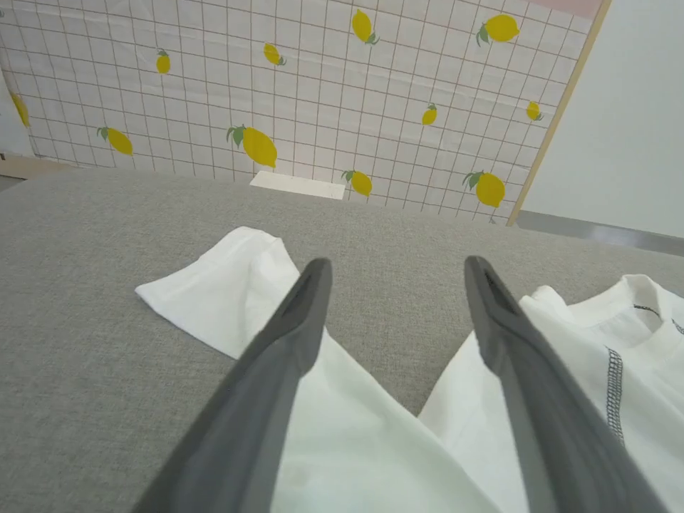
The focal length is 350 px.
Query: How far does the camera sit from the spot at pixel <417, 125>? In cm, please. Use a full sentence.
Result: The distance from the camera to the spot at pixel <417, 125> is 79.7 centimetres.
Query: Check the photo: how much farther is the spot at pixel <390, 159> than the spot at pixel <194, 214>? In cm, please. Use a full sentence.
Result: The depth of the spot at pixel <390, 159> minus the depth of the spot at pixel <194, 214> comes out to 52.6 centimetres.
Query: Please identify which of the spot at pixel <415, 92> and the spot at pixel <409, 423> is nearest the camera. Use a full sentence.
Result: Of the two, the spot at pixel <415, 92> and the spot at pixel <409, 423>, the one nearest the camera is the spot at pixel <409, 423>.
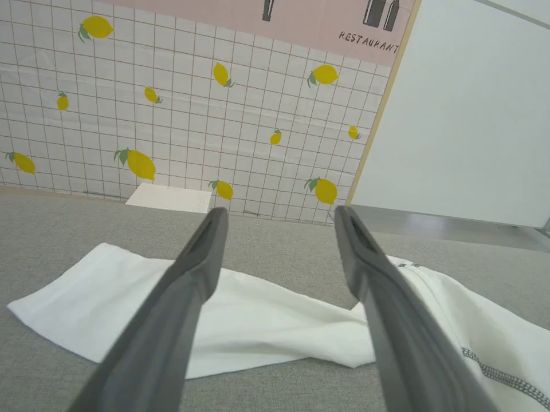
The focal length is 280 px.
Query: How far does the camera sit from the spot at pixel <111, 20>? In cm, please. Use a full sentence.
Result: The distance from the camera to the spot at pixel <111, 20> is 65.0 centimetres.
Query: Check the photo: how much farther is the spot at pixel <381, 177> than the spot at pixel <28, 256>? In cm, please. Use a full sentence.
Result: The depth of the spot at pixel <381, 177> minus the depth of the spot at pixel <28, 256> comes out to 90.7 centimetres.
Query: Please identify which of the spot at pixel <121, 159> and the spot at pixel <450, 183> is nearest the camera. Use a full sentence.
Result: Of the two, the spot at pixel <121, 159> and the spot at pixel <450, 183>, the one nearest the camera is the spot at pixel <121, 159>.
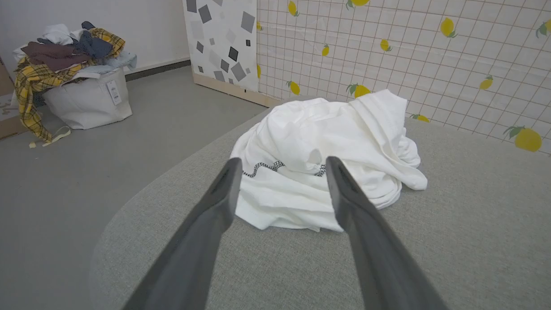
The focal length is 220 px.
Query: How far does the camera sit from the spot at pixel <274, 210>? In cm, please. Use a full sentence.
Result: The distance from the camera to the spot at pixel <274, 210> is 22.7 centimetres.
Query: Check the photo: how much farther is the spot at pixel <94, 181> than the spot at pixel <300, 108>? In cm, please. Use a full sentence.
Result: The depth of the spot at pixel <94, 181> minus the depth of the spot at pixel <300, 108> comes out to 53.4 centimetres.
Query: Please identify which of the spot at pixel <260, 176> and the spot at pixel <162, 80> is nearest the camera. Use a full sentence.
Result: Of the two, the spot at pixel <260, 176> and the spot at pixel <162, 80>, the one nearest the camera is the spot at pixel <260, 176>.
